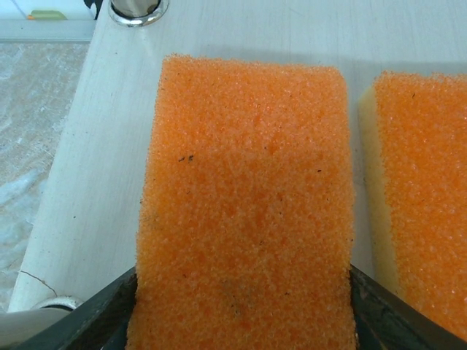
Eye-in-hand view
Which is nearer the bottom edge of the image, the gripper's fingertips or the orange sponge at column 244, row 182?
The gripper's fingertips are closer to the bottom edge than the orange sponge at column 244, row 182.

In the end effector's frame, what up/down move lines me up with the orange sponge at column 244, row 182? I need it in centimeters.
Move 3.2 centimeters up.

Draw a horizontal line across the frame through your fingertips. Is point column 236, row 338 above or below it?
In the frame, point column 236, row 338 is below the fingertips.

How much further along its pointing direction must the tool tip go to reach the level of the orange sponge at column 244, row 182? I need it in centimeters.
0.8 centimeters along the approach axis.

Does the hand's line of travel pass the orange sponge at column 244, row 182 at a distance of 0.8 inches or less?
no

